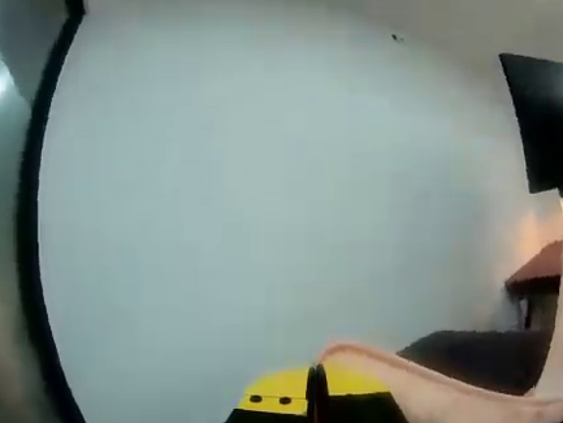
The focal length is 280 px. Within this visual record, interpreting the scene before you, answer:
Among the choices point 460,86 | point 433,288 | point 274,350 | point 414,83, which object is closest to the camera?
point 274,350

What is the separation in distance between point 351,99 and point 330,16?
23.50 inches

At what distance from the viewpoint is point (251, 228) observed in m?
0.76

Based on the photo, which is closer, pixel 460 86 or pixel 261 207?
pixel 261 207

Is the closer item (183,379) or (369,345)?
(183,379)

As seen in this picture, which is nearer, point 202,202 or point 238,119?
point 202,202

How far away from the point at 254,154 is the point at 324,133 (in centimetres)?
27.0

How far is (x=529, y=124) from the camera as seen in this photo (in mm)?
442

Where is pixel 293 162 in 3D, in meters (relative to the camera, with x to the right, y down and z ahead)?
(0.035, -0.155, 0.857)

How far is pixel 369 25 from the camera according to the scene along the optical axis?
1.26 metres

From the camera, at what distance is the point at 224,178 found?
77.0cm

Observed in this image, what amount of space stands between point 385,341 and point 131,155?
975mm

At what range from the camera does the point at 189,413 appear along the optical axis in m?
0.56

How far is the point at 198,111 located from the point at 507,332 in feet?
3.89

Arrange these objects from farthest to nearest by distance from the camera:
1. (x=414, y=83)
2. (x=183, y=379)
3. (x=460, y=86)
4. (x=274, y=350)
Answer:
(x=460, y=86)
(x=414, y=83)
(x=274, y=350)
(x=183, y=379)

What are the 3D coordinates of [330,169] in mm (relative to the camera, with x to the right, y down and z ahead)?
(160, -138, 892)

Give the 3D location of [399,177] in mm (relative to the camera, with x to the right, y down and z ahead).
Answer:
(450, -138, 989)

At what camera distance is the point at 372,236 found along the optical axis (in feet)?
2.88

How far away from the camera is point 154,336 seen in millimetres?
596

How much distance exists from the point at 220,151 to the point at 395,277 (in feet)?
2.30

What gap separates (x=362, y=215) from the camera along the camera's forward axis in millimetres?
885

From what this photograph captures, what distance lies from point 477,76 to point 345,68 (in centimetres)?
150.0

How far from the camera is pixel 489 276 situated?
105.5 cm
